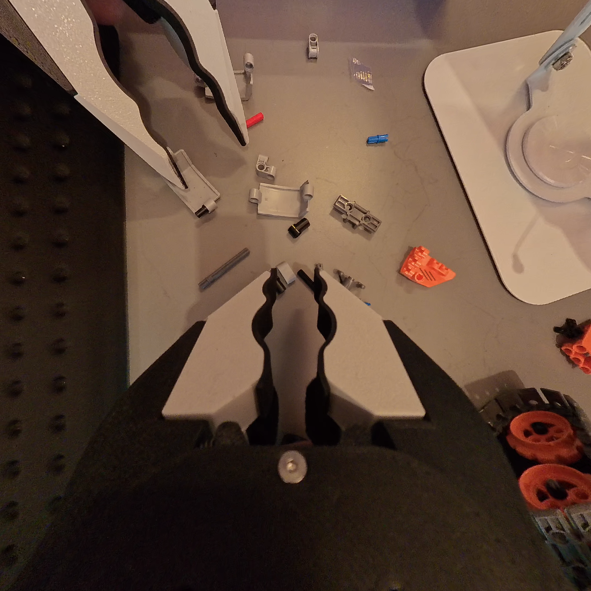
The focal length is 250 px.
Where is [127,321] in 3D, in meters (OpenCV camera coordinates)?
(-0.116, 0.018, 0.171)

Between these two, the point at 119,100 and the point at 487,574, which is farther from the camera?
the point at 119,100

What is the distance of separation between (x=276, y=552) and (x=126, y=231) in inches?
7.98

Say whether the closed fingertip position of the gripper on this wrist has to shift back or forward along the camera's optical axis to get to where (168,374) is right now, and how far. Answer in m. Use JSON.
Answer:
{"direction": "back", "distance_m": 0.080}

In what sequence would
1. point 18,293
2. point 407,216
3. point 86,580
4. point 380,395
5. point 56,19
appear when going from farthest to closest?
1. point 407,216
2. point 18,293
3. point 56,19
4. point 380,395
5. point 86,580

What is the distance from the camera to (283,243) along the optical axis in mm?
188

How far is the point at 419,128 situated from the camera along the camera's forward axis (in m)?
0.21

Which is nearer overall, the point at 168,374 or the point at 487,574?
the point at 487,574

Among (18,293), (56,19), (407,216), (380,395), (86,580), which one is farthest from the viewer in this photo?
(407,216)

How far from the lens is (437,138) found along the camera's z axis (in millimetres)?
209

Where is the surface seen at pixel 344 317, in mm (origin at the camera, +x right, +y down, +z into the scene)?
(19, 8, 96)

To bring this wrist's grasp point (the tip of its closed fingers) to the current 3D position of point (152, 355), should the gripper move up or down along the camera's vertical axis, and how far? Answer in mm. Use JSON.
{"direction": "down", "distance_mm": 56}

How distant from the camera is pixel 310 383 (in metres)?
0.18

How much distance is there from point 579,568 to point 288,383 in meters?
0.15

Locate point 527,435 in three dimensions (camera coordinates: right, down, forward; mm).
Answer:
(157, 95, 168)

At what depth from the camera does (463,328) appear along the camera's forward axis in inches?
7.51

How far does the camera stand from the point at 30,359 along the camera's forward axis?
144mm

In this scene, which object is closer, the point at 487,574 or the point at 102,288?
the point at 487,574

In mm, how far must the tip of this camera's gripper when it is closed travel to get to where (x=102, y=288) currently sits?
124

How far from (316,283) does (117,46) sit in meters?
0.24

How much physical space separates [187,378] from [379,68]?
0.917ft

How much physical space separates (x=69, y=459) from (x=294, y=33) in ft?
1.13

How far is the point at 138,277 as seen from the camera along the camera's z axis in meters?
0.18

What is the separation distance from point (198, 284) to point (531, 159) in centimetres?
28.1

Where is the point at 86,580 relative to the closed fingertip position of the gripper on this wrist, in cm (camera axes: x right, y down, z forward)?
(-3.2, 5.7, -11.6)

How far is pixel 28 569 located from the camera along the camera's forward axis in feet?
0.13

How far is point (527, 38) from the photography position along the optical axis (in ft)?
0.73
